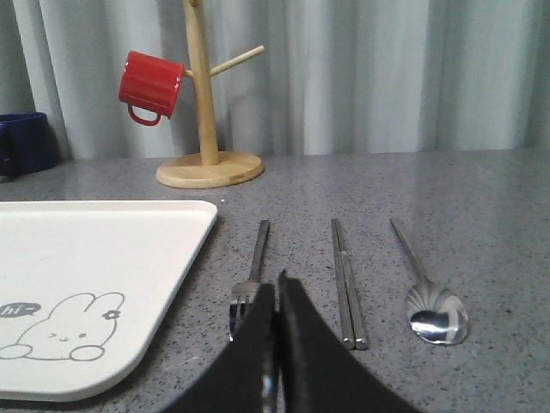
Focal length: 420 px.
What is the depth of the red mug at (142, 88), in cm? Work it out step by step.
Physical span ≈ 6.7 cm
Edges: (121, 83), (176, 98)
Span in the image = sqrt((176 - 121)^2 + (98 - 83)^2) = 57 px
Distance from the camera = focal length * physical span / span in the image = 420 * 6.7 / 57 = 49.4 cm
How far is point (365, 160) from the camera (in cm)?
62.7
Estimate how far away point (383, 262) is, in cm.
34.4
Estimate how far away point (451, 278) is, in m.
0.320
